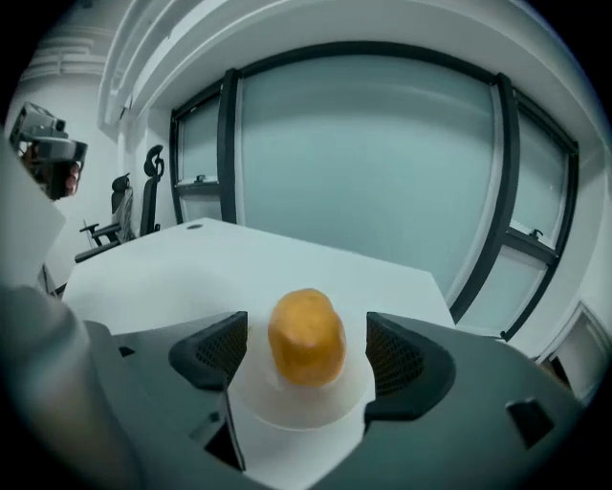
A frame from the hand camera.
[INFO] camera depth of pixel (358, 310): 236 mm
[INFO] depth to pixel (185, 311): 195 mm
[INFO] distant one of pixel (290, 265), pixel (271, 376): pixel (290, 265)
